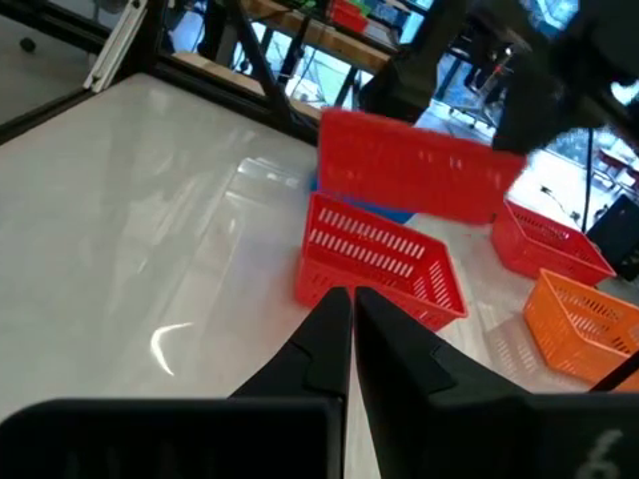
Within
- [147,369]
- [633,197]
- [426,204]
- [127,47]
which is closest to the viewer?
[147,369]

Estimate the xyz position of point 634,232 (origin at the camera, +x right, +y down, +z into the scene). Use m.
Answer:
(2.342, -0.055, 3.194)

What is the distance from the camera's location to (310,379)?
2.44 inches

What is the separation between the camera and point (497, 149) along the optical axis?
12.64 inches

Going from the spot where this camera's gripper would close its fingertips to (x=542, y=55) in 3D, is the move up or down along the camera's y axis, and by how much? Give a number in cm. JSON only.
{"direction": "up", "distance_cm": 14.3}

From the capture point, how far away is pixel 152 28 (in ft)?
1.983

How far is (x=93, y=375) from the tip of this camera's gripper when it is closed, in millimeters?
221

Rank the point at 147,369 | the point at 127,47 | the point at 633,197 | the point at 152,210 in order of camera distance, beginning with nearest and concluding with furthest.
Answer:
the point at 147,369
the point at 152,210
the point at 127,47
the point at 633,197

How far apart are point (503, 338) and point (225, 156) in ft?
1.274

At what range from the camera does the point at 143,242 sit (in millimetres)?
366

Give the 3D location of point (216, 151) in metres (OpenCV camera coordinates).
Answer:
(-0.129, -0.111, 0.544)

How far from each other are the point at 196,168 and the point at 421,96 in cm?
31.9

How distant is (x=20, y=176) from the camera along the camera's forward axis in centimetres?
36.8

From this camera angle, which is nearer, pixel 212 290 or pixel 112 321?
pixel 112 321

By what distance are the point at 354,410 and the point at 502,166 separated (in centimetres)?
20.9

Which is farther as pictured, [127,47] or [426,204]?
[127,47]

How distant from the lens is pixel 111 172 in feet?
1.389

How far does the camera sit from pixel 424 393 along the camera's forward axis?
5.8cm

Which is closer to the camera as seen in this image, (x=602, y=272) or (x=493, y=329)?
(x=493, y=329)

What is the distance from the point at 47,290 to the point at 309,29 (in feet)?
5.210

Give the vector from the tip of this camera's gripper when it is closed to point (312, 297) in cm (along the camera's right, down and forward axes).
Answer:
(-1.7, 3.2, 26.8)

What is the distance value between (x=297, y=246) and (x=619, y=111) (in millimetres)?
295

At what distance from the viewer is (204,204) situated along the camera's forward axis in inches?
17.48

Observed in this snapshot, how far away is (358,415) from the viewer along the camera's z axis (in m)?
0.318

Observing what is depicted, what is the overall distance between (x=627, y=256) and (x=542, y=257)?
131.68 inches

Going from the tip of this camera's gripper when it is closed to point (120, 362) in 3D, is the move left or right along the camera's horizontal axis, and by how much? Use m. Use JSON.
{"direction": "left", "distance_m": 0.137}

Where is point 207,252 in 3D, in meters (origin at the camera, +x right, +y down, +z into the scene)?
(-0.101, 0.011, 0.389)
